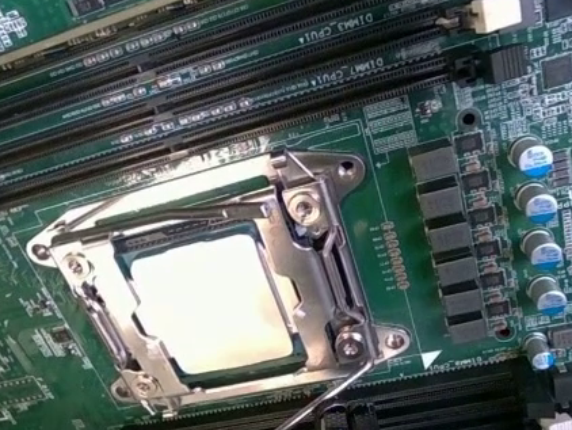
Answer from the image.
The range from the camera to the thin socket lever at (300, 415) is 17.1 centimeters.
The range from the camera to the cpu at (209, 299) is 15.2 centimeters.
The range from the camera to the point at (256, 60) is 13.0 centimeters.
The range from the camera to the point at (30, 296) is 16.9 centimeters.
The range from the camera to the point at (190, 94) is 13.4 centimeters.
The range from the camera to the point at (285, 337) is 15.4 centimeters.
